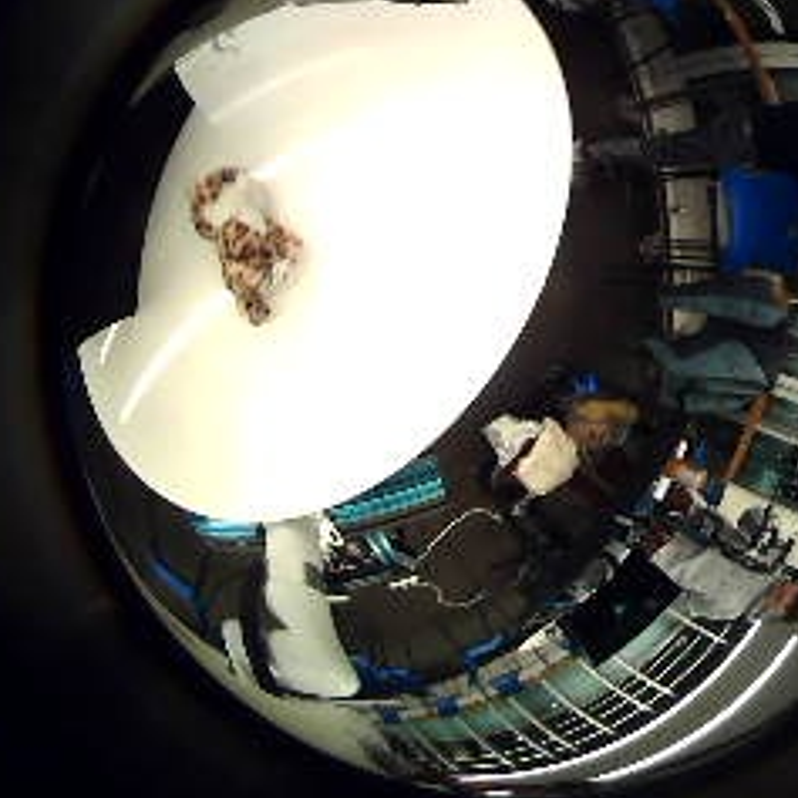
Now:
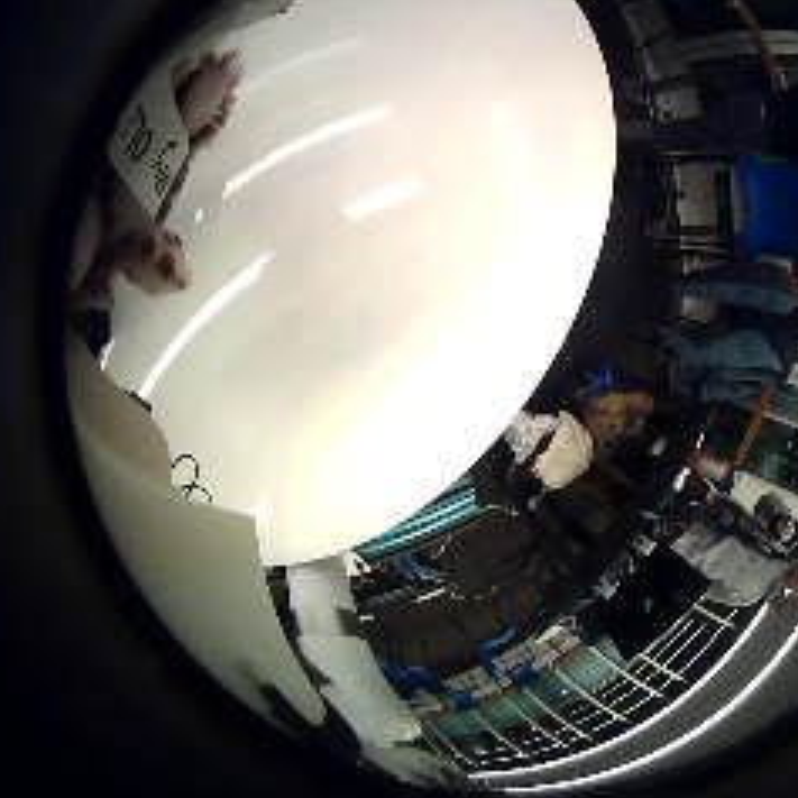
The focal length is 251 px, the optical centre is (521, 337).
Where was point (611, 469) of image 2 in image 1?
[593, 477]
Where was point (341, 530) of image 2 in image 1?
[318, 490]
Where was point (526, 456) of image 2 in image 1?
[510, 460]
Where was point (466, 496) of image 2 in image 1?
[434, 479]
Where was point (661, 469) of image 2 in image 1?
[638, 476]
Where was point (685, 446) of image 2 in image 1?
[665, 454]
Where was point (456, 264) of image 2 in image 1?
[419, 273]
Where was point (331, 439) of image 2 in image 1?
[316, 406]
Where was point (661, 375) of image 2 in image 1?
[654, 389]
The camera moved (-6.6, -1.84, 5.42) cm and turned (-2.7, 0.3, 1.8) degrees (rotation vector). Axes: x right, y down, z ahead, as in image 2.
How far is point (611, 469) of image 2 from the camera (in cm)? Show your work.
Match in image 1: (593, 477)
Lens distortion: too large to triangulate
Depth ≈ 141.1 cm
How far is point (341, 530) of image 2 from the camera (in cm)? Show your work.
Match in image 1: (318, 490)
Lens distortion: too large to triangulate
Depth ≈ 20.9 cm
